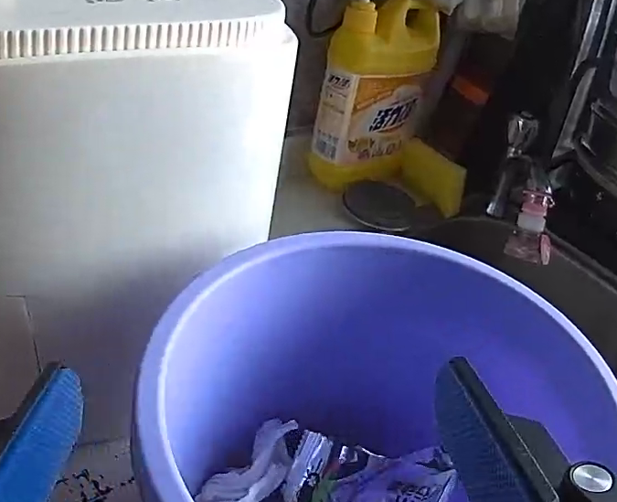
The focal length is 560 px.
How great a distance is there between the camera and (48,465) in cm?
8.9

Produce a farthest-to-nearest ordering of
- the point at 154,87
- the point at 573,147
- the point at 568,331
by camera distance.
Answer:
1. the point at 573,147
2. the point at 568,331
3. the point at 154,87

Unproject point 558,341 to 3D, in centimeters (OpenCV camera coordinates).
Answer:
(11.6, 4.2, 24.0)

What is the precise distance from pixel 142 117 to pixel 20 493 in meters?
0.16

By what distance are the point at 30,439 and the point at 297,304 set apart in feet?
0.61

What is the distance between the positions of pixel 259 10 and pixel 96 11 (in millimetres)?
75

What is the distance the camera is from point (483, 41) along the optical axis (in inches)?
26.45

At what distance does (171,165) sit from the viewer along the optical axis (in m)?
0.23

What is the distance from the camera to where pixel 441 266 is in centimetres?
26.8

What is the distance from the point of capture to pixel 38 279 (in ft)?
0.75

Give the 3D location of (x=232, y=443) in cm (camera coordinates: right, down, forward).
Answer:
(-3.9, 10.4, 28.9)

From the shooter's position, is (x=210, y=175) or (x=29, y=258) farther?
(x=210, y=175)

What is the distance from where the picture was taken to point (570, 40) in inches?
24.67

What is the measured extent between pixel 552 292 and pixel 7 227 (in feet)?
1.99

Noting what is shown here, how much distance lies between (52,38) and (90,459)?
0.25 m

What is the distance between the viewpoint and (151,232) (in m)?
0.24

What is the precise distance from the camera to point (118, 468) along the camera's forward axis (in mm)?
313

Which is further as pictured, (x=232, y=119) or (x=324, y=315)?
(x=324, y=315)

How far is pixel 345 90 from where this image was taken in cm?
55.2

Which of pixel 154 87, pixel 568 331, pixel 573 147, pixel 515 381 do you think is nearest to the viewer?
pixel 154 87

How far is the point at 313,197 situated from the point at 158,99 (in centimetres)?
39.9

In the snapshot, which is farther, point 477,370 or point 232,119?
point 477,370

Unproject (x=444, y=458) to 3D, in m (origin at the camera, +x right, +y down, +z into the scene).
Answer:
(0.077, 0.115, 0.292)
